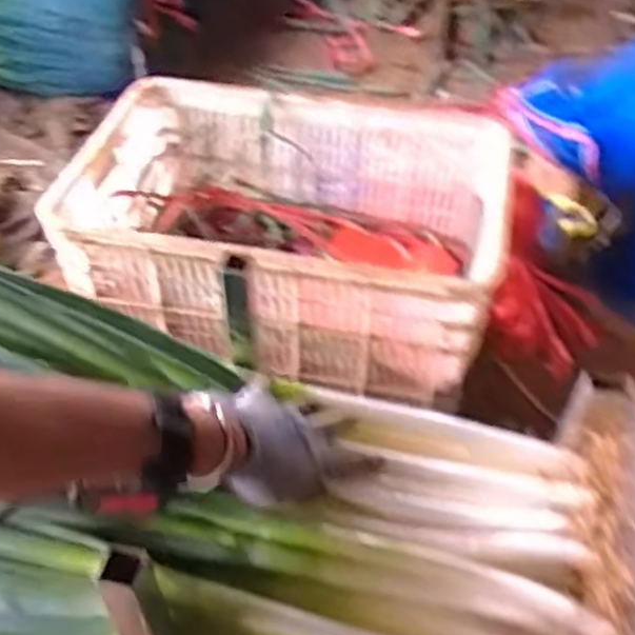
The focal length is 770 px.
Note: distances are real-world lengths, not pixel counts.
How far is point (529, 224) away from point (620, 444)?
19.09 inches

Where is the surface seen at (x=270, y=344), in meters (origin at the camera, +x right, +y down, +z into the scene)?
(-0.056, 0.033, 0.907)

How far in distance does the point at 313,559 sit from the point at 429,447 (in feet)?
0.507

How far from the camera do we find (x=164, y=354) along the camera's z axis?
23.57 inches

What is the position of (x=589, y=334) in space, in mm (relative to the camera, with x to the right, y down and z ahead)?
(385, 25, 1097)

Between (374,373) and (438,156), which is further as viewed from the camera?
(438,156)

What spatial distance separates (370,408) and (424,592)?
6.46 inches

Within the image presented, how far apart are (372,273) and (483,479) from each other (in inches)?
10.42

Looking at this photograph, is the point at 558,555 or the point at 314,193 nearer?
the point at 558,555

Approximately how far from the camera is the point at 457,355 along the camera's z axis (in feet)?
2.816

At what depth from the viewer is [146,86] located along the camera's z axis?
3.602 ft

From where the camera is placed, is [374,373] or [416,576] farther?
[374,373]

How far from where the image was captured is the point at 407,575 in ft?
1.893

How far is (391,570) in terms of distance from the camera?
1.887ft

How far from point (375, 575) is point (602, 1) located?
1534 mm

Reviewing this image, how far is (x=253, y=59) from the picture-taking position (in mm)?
1806

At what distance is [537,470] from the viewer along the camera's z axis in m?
0.656

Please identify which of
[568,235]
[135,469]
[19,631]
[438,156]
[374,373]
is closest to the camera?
[135,469]

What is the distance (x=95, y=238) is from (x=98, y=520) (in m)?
0.415

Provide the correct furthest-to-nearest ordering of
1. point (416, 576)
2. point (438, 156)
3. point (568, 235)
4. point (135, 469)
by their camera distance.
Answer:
1. point (568, 235)
2. point (438, 156)
3. point (416, 576)
4. point (135, 469)

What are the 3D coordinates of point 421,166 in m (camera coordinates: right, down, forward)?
(0.143, -0.204, 1.084)

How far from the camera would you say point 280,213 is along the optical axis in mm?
1126

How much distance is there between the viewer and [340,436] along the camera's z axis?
62.2cm
